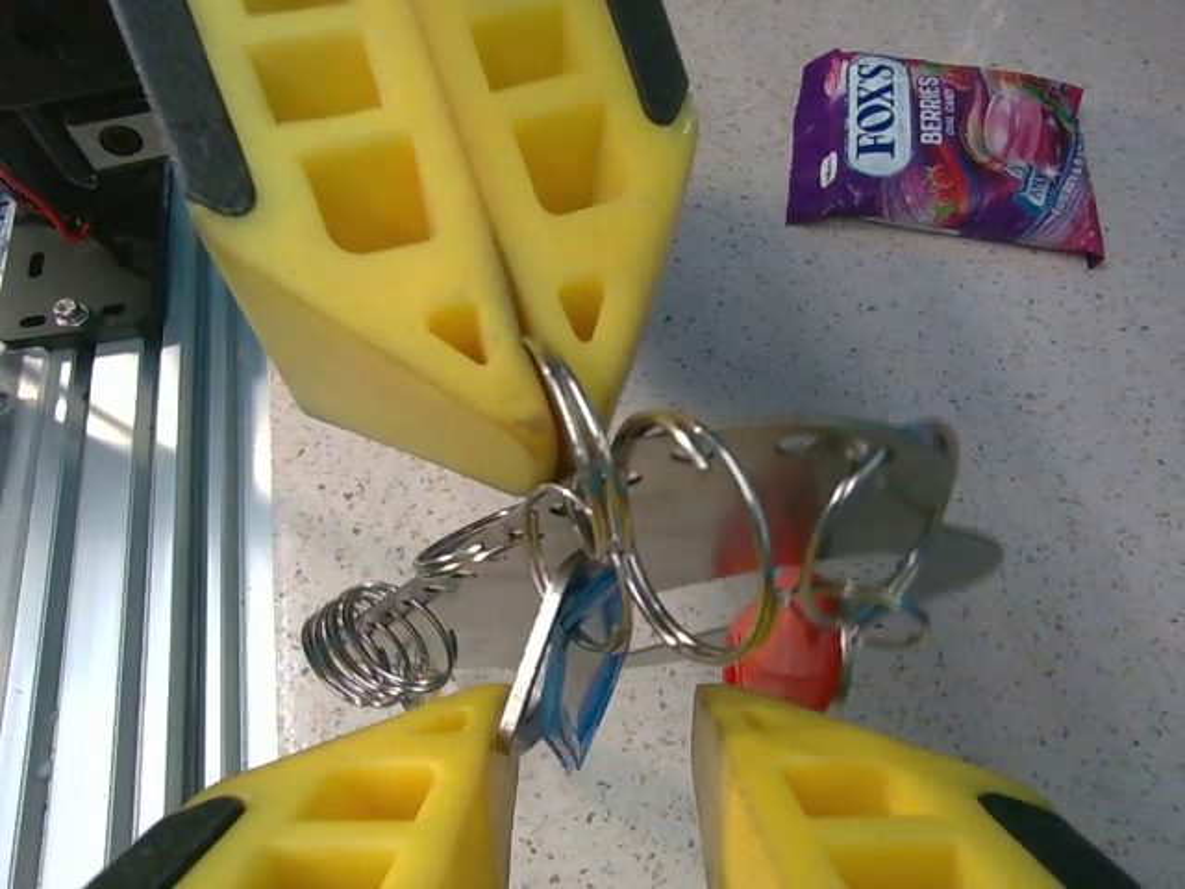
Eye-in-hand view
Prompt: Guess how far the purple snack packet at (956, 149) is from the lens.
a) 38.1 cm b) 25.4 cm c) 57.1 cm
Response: a

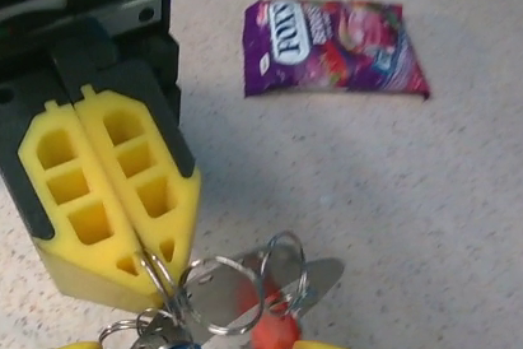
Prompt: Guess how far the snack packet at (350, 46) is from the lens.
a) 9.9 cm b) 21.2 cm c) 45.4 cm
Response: c

